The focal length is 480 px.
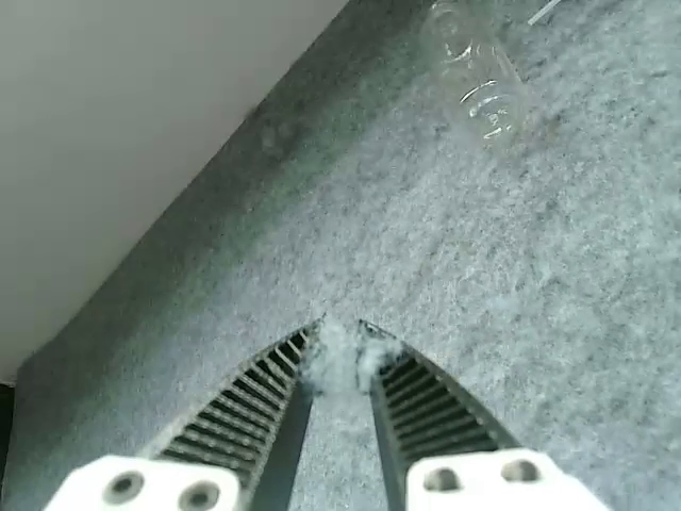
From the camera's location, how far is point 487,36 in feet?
0.97

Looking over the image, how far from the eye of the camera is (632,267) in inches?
7.76

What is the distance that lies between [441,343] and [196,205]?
287 millimetres

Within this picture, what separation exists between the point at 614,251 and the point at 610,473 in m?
0.09

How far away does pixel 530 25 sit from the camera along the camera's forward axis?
0.28 metres

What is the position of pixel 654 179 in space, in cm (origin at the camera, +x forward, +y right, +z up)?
(20.4, 13.3, 3.2)

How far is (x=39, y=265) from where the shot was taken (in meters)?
0.51

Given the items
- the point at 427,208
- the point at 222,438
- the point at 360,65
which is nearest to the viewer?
the point at 222,438

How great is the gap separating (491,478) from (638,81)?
0.22 metres

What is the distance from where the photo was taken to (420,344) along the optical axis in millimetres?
243

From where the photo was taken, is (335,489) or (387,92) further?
(387,92)

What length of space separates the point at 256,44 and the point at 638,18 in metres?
0.32

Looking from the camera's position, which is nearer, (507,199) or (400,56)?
(507,199)

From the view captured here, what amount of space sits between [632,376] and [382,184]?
0.566ft

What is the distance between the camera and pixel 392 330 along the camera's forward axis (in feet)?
0.84

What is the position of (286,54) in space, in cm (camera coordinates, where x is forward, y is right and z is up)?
(44.2, -5.0, 18.4)

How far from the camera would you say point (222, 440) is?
0.291ft

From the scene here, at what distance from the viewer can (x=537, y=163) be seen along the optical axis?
242 millimetres

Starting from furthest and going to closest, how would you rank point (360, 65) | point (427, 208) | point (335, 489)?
point (360, 65)
point (427, 208)
point (335, 489)

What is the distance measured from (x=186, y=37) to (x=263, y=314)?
0.856ft

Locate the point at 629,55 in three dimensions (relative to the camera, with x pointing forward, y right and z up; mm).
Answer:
(233, 140, 97)

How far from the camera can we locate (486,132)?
0.880ft

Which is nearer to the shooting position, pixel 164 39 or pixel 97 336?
pixel 164 39
